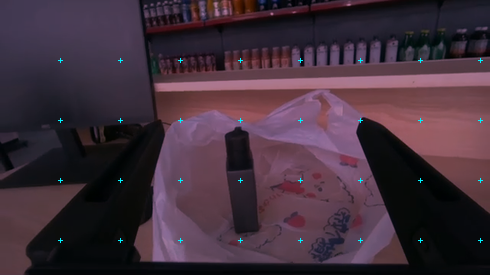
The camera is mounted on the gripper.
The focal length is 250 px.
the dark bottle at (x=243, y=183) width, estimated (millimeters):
34
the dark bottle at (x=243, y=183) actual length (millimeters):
142
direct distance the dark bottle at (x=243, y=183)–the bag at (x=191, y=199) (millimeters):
116
